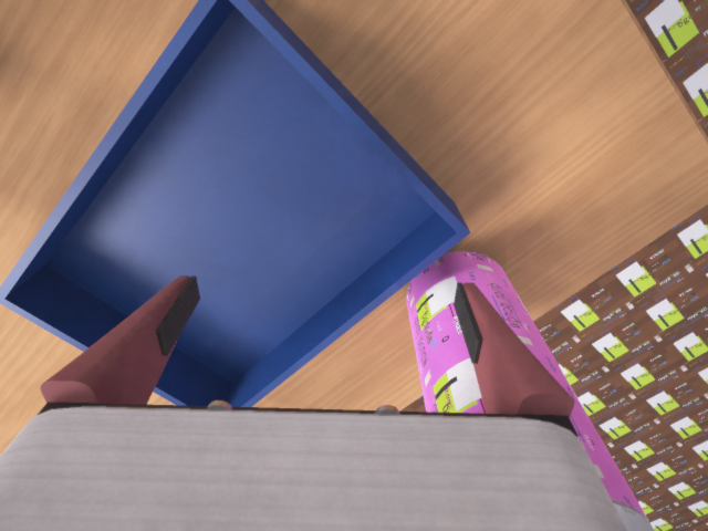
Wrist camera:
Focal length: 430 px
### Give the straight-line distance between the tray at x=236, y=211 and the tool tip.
79 millimetres

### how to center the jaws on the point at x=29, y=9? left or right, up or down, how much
Left by 116 millimetres and up by 84 millimetres

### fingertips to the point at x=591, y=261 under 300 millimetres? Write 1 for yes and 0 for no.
1

